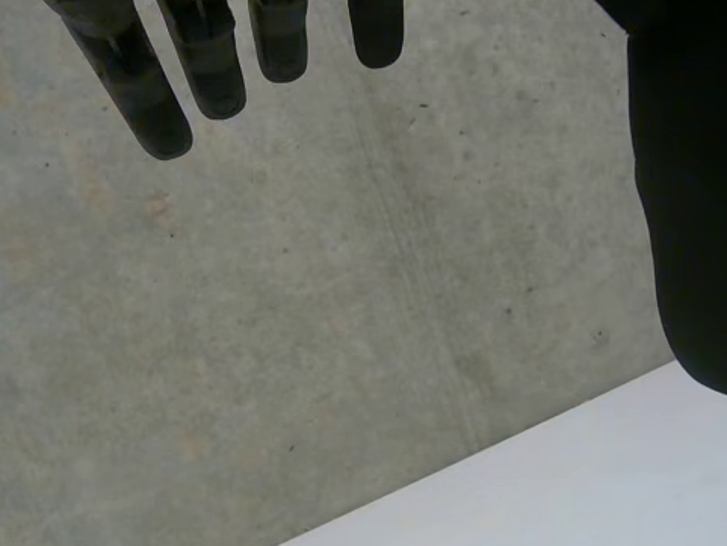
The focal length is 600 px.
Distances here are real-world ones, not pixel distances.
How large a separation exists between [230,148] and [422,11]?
280 mm

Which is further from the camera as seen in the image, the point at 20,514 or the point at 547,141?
the point at 547,141

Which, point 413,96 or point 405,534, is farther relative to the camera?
point 413,96

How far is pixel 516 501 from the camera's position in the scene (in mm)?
593

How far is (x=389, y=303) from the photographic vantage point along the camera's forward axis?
710mm

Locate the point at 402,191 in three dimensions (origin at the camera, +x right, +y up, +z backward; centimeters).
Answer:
(4.8, 9.7, -70.9)

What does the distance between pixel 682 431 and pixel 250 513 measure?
1.595 feet

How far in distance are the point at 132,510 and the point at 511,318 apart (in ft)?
1.621

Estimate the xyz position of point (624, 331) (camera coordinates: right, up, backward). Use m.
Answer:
(0.352, -0.079, -0.776)

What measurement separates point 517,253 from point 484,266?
48 mm

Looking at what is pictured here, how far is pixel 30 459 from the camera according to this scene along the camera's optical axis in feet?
2.090

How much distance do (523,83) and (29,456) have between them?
70.6 centimetres

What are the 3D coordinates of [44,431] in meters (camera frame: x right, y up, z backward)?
(-0.336, -0.168, -0.639)

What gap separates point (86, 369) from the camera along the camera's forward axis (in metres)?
0.646

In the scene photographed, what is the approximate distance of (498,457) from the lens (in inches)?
27.57

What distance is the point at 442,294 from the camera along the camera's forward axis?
72.3cm

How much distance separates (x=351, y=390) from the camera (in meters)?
0.703

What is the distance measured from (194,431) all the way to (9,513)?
200 mm

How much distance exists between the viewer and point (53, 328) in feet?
2.093

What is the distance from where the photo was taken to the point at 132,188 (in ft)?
2.132
